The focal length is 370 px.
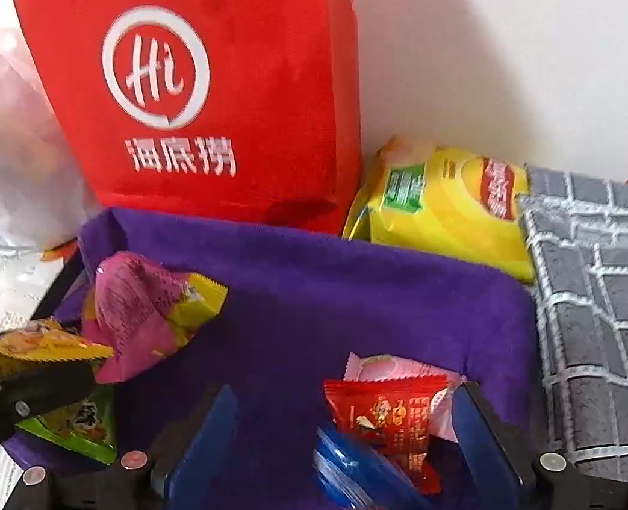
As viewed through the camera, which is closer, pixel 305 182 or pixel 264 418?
pixel 264 418

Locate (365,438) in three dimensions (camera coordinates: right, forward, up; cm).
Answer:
(2.2, 15.0, -8.1)

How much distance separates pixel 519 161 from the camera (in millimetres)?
303

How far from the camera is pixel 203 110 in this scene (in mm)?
206

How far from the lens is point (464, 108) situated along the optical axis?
0.939 feet

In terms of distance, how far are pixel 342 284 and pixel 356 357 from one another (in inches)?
2.10

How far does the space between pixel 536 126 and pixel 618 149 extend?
94mm

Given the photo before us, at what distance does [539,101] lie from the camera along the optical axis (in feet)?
0.848

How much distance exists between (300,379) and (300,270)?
0.254ft

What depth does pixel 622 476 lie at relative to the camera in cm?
11.4

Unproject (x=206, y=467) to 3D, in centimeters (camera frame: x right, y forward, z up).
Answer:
(-2.7, 7.7, -5.1)

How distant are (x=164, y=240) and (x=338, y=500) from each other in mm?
230

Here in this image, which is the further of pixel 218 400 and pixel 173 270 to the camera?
pixel 173 270

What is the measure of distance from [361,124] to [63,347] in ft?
0.944

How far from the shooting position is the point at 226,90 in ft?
0.631

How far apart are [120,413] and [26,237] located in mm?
229

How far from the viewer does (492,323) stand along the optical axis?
0.199 metres

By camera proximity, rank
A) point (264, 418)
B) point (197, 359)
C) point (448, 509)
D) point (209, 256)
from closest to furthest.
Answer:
1. point (448, 509)
2. point (264, 418)
3. point (197, 359)
4. point (209, 256)

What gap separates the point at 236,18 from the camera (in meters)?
0.157

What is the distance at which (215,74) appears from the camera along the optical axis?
0.609 ft

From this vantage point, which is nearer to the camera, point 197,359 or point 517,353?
point 517,353

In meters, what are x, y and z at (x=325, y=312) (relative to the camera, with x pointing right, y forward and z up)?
(0.007, 0.242, -0.038)

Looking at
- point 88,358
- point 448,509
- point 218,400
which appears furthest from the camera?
point 448,509
